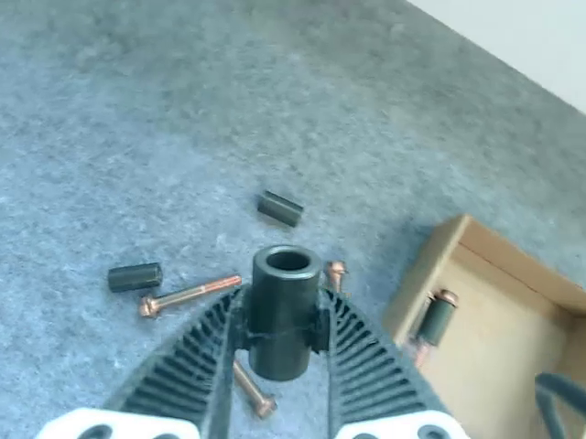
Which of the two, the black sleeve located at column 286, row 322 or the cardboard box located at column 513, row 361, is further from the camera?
Probably the cardboard box.
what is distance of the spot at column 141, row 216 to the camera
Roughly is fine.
About 32 cm from the camera.
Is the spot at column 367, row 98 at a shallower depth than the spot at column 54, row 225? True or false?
false
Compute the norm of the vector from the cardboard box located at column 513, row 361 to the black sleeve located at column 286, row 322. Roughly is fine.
Estimated: 30 cm.
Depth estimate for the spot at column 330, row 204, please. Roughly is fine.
Its depth is about 34 cm.
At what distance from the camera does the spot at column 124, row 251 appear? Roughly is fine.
Roughly 31 cm from the viewpoint.
